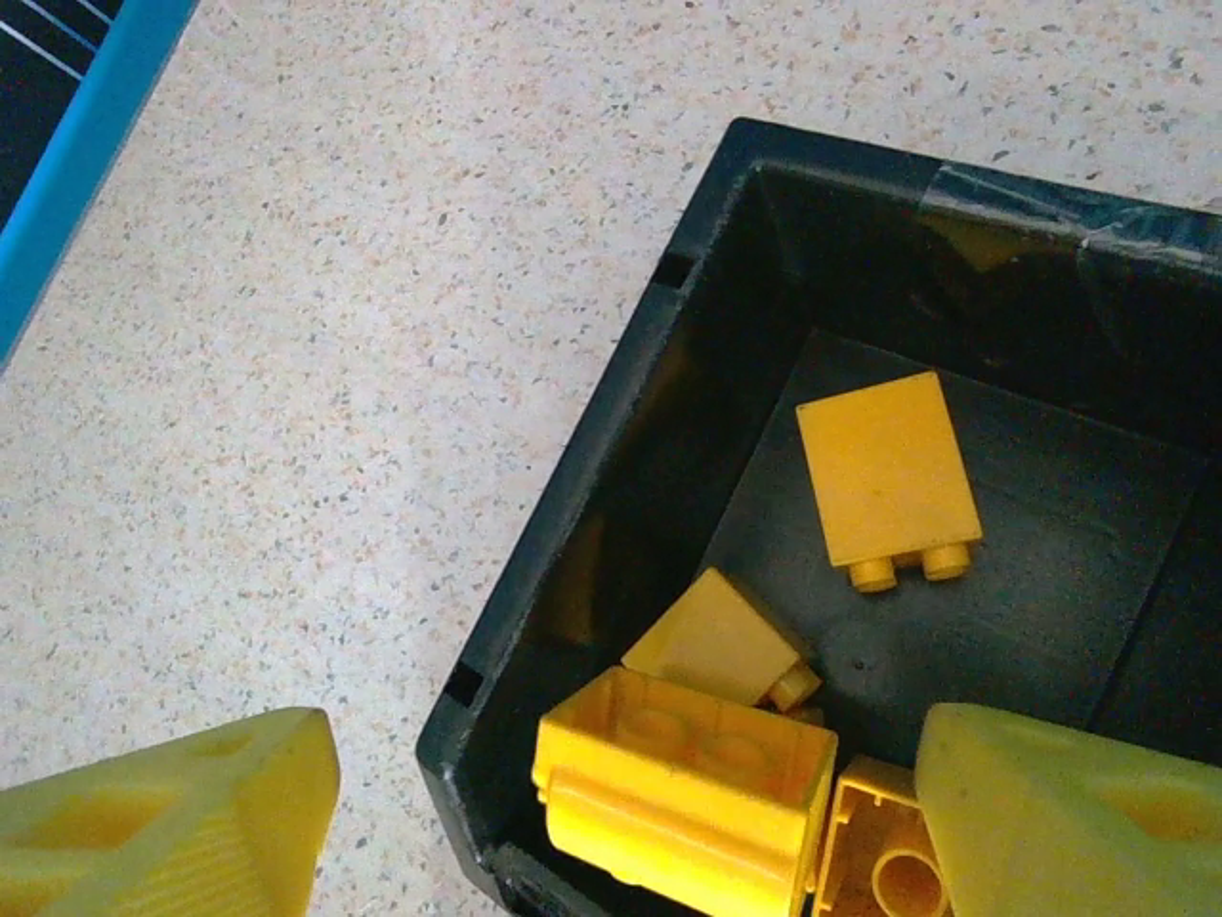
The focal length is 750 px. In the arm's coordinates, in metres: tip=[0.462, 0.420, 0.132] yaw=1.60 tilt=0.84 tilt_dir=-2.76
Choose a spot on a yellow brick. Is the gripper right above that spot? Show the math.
Yellow brick: pixel (676, 795)
Going straight down, the gripper lands at: (712, 732)
Gap right in the image ≈ -0.004 m
Gap up in the image ≈ -0.009 m
Image right, in the arm's axes = (cos(yaw), sin(yaw)) = (cos(1.60), sin(1.60)) = (-0.029, 1.000)
Image up, in the arm's axes = (-sin(yaw), cos(yaw)) = (-1.000, -0.029)
Move = gap right × image right + gap up × image up = -0.004 × (-0.029, 1.000) + (-0.009) × (-1.000, -0.029) = (0.009, -0.004) m
New position = tip + move = (0.462, 0.420) + (0.009, -0.004) = (0.471, 0.416) m
Length of the move = √(0.009² + (-0.004)²) = 0.010 m
Lined up (within 0.02 m)? 0.010 < 0.02, so yes
